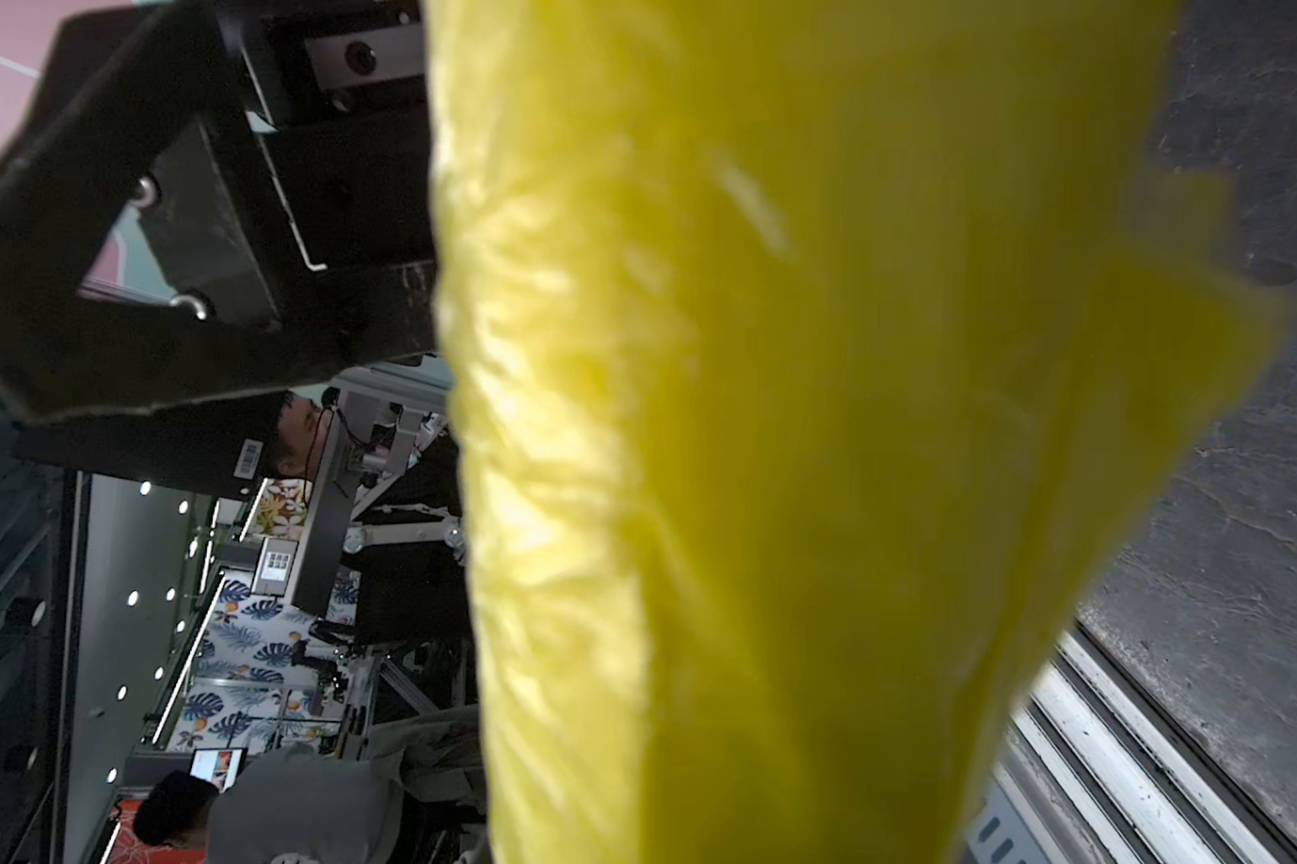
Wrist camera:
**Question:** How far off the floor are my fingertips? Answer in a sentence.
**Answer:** The tips are 31.0 cm up.

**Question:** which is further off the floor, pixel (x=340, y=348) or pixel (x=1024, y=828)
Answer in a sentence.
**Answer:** It's pixel (x=340, y=348).

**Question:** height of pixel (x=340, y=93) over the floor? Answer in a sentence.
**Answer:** It's 38.4 cm up.

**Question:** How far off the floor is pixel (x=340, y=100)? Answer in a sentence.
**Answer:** It's 38.3 cm up.

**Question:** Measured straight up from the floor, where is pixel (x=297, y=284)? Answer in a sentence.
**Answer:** It's 38.2 cm up.

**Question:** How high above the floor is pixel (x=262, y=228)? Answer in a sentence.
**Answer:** Its height is 38.9 cm.

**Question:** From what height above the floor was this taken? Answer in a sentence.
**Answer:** The camera is at 36.6 cm.

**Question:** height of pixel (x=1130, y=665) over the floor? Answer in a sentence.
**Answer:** Its height is 0.0 cm.

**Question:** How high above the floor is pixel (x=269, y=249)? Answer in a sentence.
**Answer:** It's 38.7 cm up.

